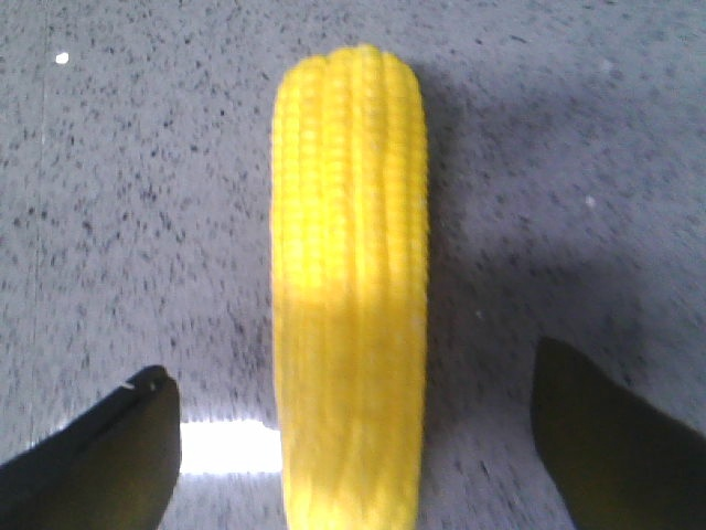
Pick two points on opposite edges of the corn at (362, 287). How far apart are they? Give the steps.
Real size ≈ 4.7 cm
Endpoints: (273, 287), (426, 287)
Apparent size = 426 - 273 = 153 px
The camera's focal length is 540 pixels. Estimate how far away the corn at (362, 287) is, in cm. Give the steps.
Depth = focal length × real size / apparent size = 540 × 4.7 / 153 = 16.6 cm
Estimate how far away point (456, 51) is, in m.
0.21
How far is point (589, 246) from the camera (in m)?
0.20
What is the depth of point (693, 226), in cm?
19.9
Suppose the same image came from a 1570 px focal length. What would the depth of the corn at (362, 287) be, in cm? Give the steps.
Depth = focal length × real size / apparent size = 1570 × 4.7 / 153 = 48.2 cm
